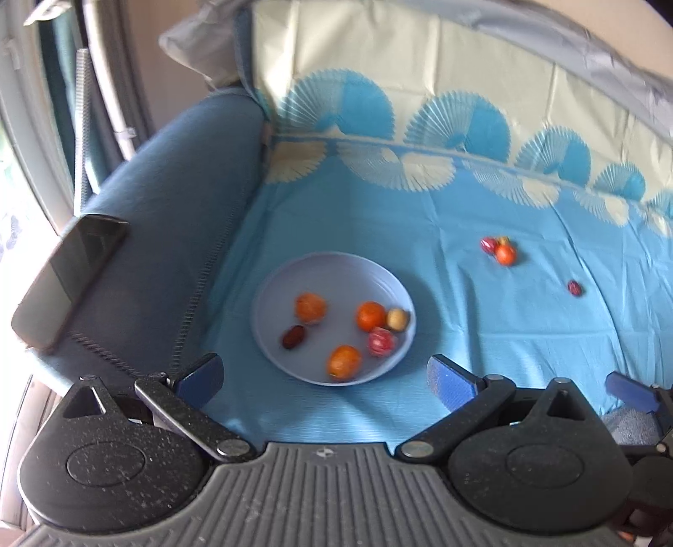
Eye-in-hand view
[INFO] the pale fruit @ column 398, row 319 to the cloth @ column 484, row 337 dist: 5.0 in
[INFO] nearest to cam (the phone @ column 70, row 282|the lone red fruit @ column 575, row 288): The phone
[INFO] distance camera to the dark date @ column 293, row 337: 14.0 in
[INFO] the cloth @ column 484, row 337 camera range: 14.6 in
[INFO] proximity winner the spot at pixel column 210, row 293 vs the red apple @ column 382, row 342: The red apple @ column 382, row 342
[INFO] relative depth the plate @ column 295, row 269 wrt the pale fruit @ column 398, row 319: 2.3 in
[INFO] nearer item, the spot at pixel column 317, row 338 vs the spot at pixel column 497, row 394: The spot at pixel column 497, row 394
